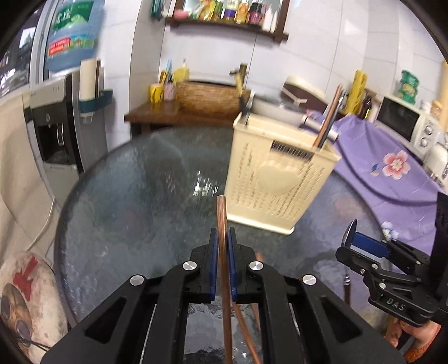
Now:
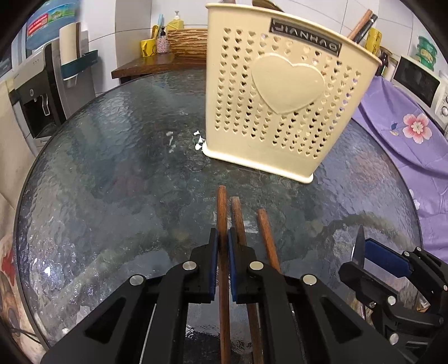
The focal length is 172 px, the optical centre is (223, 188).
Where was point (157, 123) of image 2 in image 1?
[180, 186]
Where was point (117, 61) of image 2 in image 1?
[129, 103]
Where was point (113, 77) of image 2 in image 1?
[125, 120]
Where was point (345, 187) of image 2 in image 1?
[318, 233]
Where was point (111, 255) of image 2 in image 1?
hidden
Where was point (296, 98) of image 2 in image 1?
[281, 186]
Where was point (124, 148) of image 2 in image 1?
[158, 206]
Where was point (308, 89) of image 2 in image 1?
[289, 180]
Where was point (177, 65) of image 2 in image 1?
[184, 119]
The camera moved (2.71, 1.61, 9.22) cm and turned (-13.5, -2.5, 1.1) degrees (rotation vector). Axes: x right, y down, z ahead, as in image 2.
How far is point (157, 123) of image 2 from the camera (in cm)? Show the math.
Same point in image 1: (180, 186)
Lens distortion: too large to triangulate
Estimated depth ≈ 22.5 cm
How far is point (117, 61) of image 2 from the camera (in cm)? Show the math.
Same point in image 1: (129, 103)
Lens distortion: too large to triangulate
Estimated depth ≈ 49.0 cm
